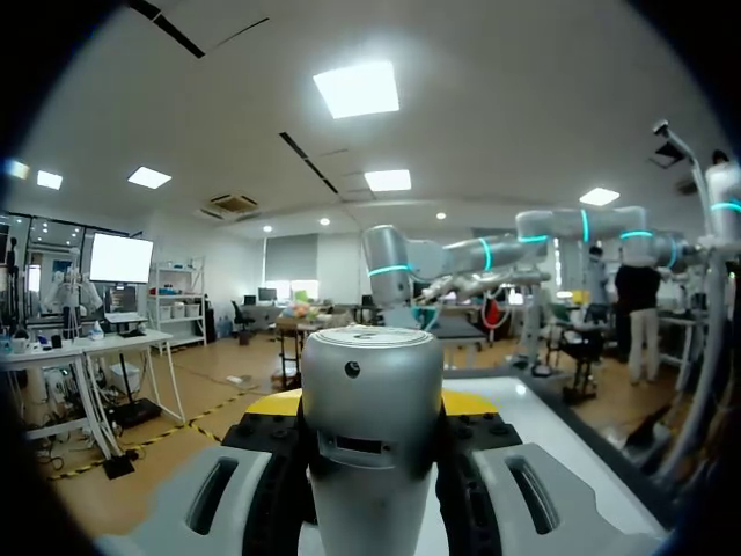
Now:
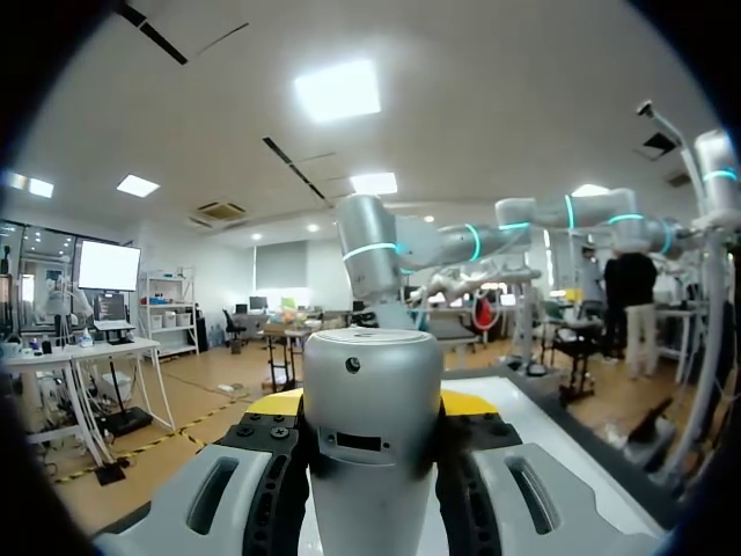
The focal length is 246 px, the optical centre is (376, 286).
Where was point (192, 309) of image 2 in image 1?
[201, 300]
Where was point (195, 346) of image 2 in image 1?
[202, 337]
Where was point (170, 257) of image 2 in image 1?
[180, 248]
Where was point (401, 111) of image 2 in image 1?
[418, 111]
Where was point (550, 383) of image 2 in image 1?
[555, 384]
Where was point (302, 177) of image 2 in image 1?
[317, 172]
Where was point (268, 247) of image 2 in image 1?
[278, 239]
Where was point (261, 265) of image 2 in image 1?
[271, 257]
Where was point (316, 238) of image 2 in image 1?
[328, 231]
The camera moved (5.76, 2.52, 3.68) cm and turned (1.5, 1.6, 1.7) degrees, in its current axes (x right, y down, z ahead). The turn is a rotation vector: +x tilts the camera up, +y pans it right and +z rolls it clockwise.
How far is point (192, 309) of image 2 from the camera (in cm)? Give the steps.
Match in image 1: (201, 300)
Lens distortion: too large to triangulate
Depth ≈ 380.2 cm
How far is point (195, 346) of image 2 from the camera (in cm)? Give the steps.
Match in image 1: (202, 337)
Lens distortion: too large to triangulate
Depth ≈ 367.2 cm
